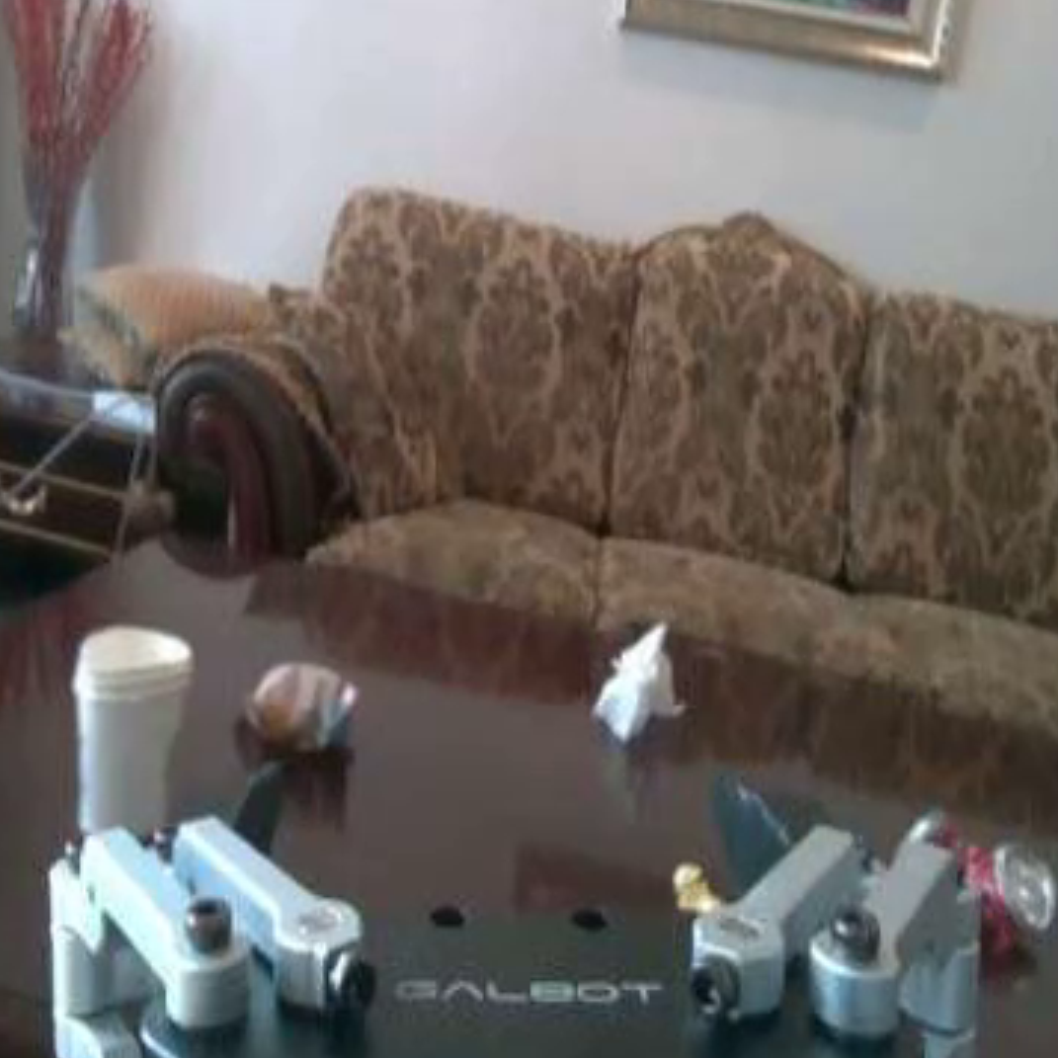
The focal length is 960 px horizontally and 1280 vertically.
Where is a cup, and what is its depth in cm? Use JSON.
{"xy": [134, 712], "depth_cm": 62.6}
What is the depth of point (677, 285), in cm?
223.2
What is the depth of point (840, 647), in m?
1.605
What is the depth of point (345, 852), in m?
0.671
